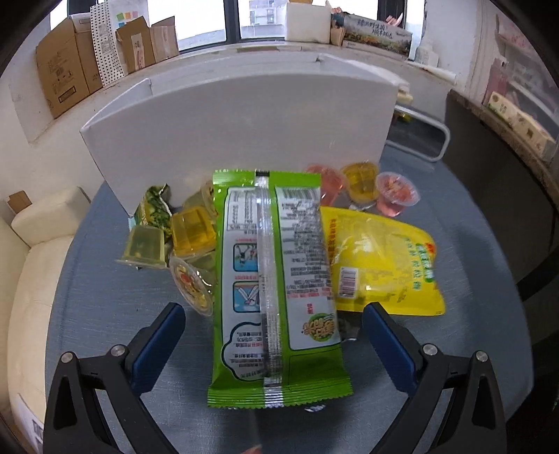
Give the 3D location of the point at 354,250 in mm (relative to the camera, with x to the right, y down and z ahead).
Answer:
(54, 6, 140)

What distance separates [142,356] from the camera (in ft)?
0.21

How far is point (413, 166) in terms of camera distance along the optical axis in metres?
0.24

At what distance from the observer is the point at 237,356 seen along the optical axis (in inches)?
3.52

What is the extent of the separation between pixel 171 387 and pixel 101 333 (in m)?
0.08

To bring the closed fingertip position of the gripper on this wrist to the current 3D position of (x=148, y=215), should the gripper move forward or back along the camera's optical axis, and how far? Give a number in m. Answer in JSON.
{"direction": "forward", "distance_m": 0.027}

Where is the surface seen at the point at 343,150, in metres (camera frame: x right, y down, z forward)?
(0.066, -0.087, 0.185)

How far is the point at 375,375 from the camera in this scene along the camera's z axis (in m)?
0.11

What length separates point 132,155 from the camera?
145 mm

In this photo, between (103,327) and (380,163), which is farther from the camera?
(380,163)

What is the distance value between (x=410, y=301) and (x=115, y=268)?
24.9 centimetres

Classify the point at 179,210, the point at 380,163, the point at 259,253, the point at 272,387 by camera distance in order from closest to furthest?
1. the point at 272,387
2. the point at 259,253
3. the point at 179,210
4. the point at 380,163

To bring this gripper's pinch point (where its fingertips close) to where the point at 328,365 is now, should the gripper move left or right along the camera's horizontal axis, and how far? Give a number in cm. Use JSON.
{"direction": "right", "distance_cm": 2.7}

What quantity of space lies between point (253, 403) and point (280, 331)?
40 mm

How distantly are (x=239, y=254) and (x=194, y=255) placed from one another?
0.05m

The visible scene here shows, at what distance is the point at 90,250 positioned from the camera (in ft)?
0.58

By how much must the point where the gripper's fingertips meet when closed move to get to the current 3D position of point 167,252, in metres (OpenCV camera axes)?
(-0.082, -0.026, 0.020)

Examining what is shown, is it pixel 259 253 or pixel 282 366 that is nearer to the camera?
pixel 282 366

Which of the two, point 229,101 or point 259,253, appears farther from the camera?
point 229,101

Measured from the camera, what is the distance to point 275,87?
0.13m

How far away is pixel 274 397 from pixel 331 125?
7.75 inches

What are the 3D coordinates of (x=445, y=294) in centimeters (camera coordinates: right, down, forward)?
(15.0, 4.7, 14.1)

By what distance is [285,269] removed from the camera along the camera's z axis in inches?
4.30

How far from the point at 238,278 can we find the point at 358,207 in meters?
0.15

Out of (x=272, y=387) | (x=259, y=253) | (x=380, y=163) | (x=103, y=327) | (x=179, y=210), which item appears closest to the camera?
(x=272, y=387)

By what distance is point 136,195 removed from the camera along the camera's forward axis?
180 mm

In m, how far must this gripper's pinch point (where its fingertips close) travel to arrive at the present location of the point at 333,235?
0.06
